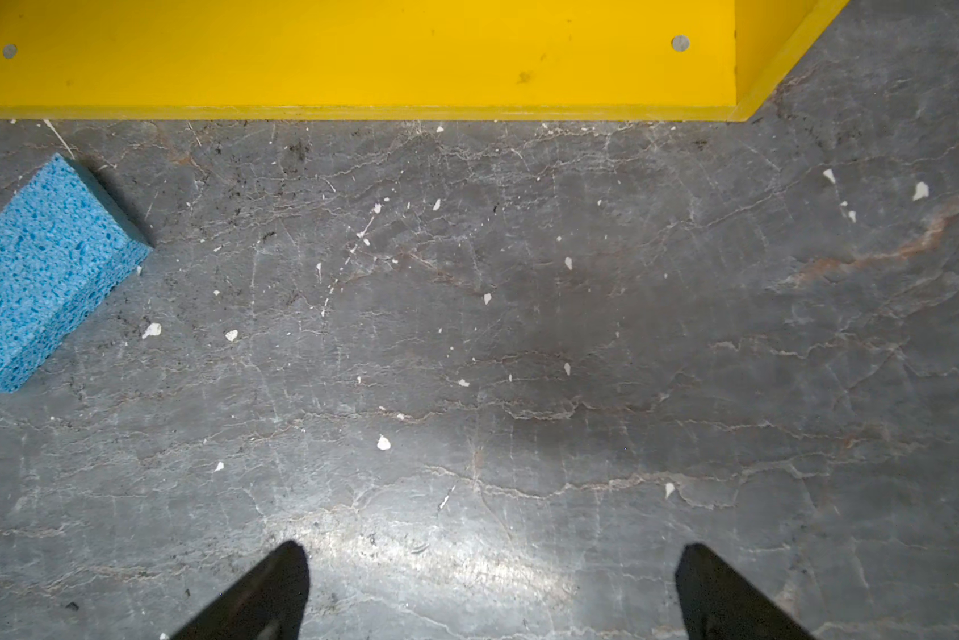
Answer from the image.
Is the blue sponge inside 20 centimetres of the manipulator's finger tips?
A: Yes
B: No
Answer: B: No
